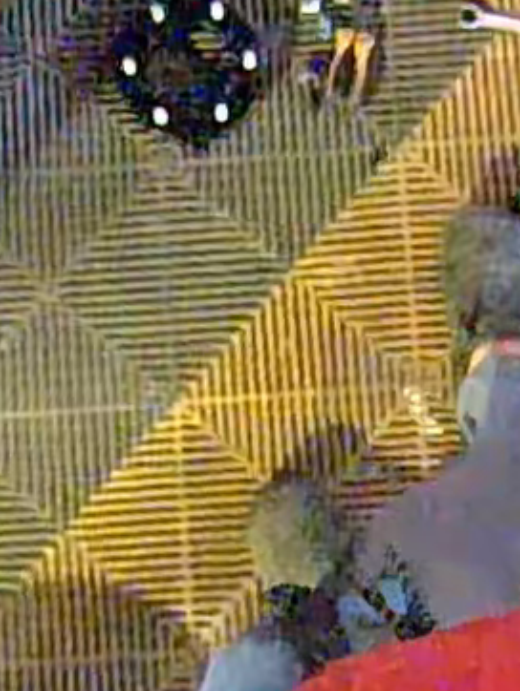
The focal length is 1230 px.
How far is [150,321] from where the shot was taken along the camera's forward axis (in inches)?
56.61

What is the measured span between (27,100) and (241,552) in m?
0.58

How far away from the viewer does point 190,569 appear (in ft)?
4.63

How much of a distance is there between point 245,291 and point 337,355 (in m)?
0.13

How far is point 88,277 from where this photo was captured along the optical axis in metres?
1.44

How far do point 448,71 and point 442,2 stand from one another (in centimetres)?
8.9

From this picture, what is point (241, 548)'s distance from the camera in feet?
4.63

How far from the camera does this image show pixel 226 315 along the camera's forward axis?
1.44 meters

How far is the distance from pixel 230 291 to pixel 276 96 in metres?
0.24

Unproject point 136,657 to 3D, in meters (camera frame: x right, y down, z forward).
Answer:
(-0.138, 0.346, 1.406)

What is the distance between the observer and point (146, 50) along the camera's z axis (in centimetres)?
142.5

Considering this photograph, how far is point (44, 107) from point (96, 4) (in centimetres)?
13.8

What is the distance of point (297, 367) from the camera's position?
143.9cm

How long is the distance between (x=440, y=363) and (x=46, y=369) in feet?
1.50

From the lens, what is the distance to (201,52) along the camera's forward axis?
1430mm

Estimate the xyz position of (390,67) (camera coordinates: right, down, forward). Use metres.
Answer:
(0.156, -0.331, 1.450)

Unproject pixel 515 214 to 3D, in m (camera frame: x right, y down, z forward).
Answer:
(0.292, -0.151, 1.414)

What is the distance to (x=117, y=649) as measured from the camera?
1411 mm
